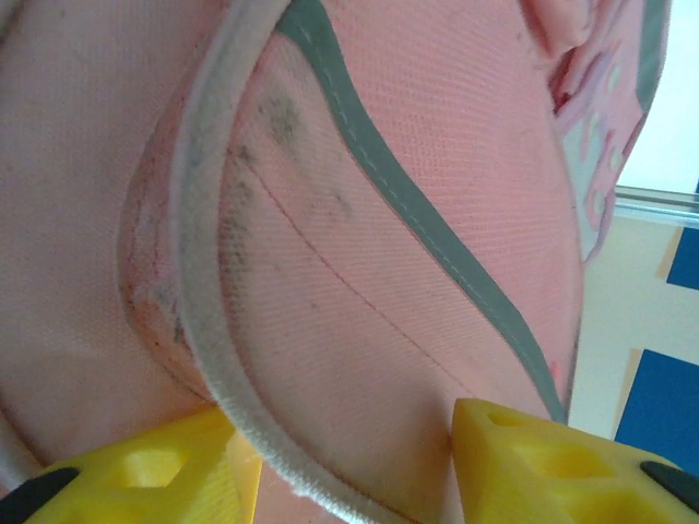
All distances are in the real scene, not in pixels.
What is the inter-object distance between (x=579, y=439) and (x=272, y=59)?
8.1 cm

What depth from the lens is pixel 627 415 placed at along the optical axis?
25.14 inches

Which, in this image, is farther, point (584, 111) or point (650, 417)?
point (650, 417)

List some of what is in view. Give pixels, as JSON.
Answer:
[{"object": "student bag", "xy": [437, 142]}]

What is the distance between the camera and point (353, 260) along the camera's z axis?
89 mm

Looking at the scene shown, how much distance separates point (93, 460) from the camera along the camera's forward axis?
6.6 cm

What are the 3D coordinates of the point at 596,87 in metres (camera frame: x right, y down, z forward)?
(0.118, -0.083, 0.204)

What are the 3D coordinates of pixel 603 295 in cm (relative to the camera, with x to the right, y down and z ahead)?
(42.1, 5.6, 70.7)

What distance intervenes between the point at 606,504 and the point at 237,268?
0.06m

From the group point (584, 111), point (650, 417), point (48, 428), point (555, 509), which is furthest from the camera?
point (650, 417)

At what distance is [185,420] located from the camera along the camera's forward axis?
79 millimetres

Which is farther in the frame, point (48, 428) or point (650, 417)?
point (650, 417)

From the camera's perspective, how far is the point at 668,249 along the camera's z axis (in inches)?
26.85

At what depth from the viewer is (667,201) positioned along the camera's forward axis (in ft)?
2.24

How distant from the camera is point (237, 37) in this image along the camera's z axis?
6.6 cm

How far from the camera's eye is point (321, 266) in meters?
0.08

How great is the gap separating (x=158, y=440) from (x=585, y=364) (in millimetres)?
754

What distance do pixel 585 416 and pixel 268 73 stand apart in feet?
2.48
